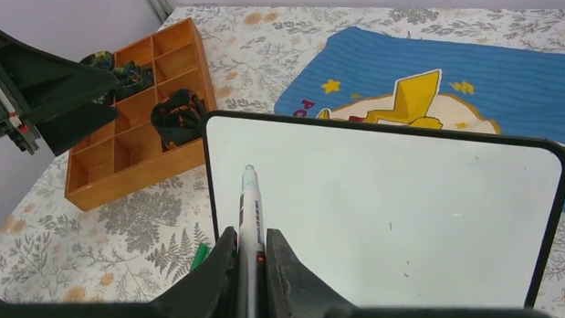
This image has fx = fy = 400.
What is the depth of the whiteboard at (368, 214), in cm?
34.5
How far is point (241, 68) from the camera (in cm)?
71.7
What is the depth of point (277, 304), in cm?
8.1
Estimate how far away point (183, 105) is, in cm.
61.1
